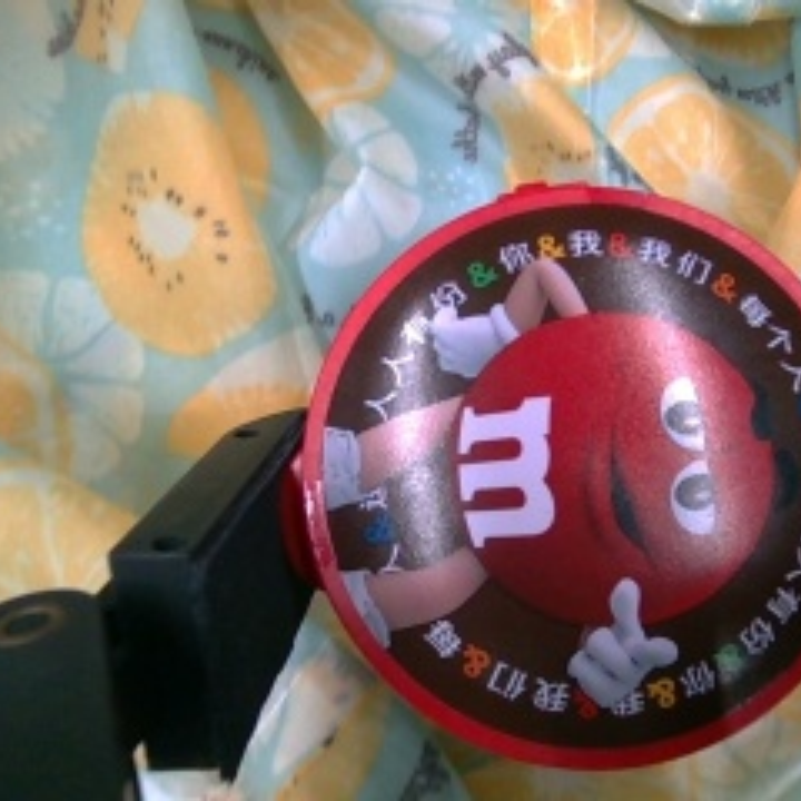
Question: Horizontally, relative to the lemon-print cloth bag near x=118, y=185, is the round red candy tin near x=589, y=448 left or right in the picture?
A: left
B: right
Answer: B: right

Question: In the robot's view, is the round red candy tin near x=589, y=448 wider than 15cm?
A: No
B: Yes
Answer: A: No

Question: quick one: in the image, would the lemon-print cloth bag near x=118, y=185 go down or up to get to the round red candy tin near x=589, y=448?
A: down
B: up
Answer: A: down

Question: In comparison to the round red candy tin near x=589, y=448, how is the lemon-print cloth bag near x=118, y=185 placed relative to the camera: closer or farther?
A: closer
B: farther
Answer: B: farther

